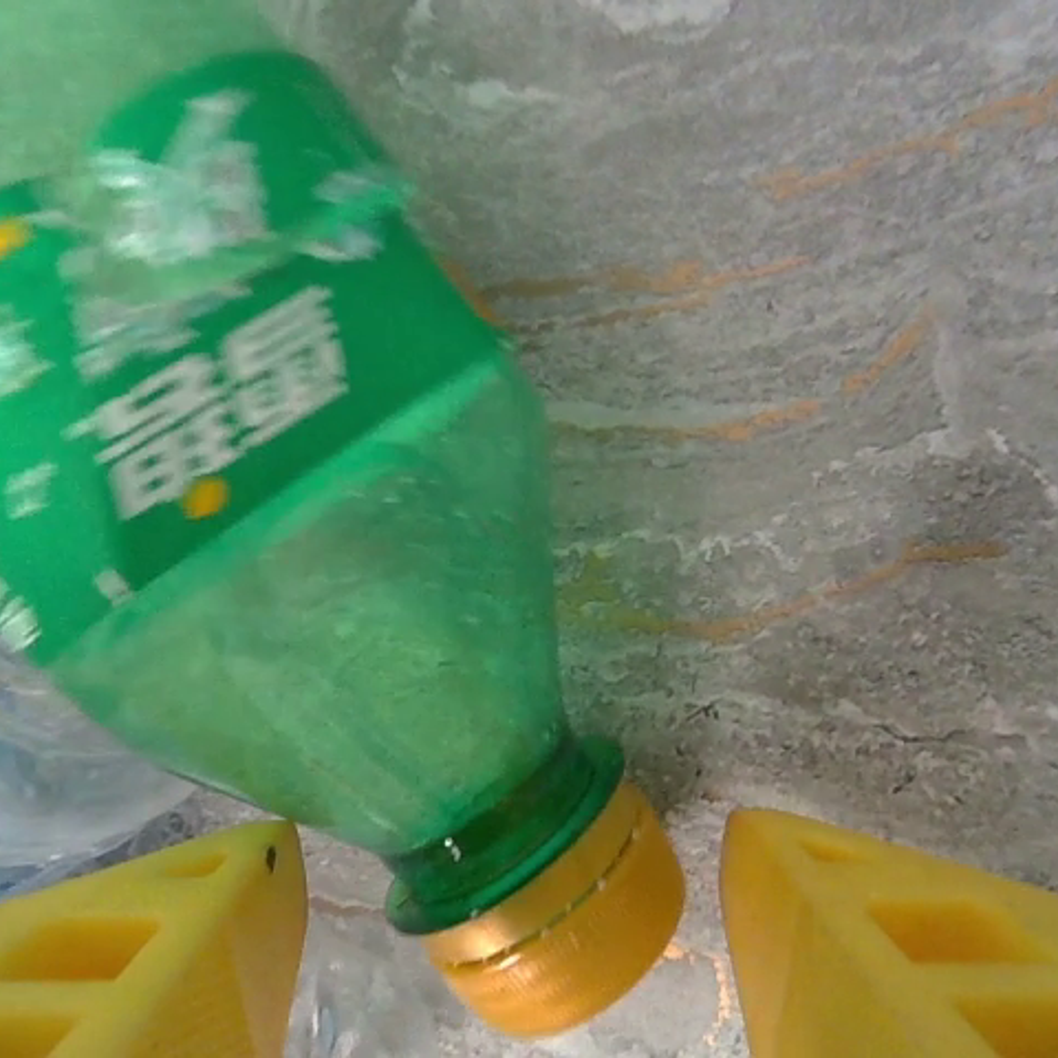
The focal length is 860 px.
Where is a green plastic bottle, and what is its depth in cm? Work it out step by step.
Pixel: (305, 554)
Edge pixels: (20, 648), (466, 300)
Span in pixels = √((466 - 20)² + (648 - 300)²) = 566 px
Real span ≈ 4.9 cm
Depth = focal length × real span / span in pixels = 860 × 4.9 / 566 = 7.4 cm
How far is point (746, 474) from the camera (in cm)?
10.4
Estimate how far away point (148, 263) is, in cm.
6.9
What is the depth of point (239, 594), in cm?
7.0
